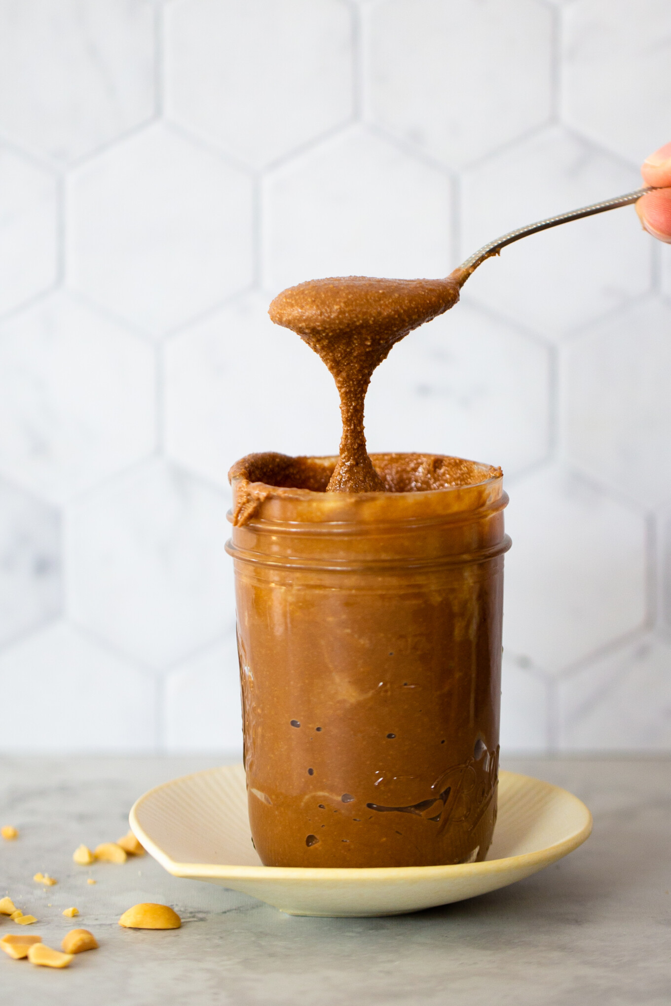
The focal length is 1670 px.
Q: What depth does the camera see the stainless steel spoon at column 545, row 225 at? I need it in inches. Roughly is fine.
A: 18 inches
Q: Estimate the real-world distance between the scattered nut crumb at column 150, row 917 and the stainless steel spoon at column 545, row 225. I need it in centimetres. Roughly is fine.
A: 22 centimetres
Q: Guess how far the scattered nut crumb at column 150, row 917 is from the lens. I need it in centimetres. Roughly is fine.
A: 46 centimetres
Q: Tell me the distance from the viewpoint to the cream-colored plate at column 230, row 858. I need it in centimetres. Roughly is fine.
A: 48 centimetres
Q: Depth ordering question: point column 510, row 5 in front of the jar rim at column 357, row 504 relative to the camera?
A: no
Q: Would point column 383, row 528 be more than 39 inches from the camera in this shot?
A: no
